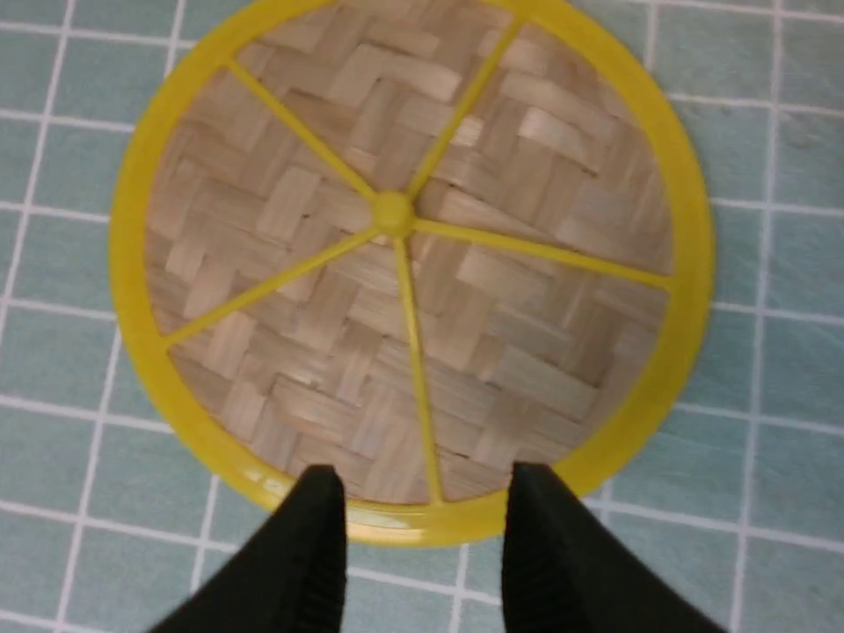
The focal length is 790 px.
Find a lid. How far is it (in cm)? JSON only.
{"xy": [394, 264], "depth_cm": 26.1}
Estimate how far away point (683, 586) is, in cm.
26.9
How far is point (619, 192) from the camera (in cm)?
27.0
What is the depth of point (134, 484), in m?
0.289
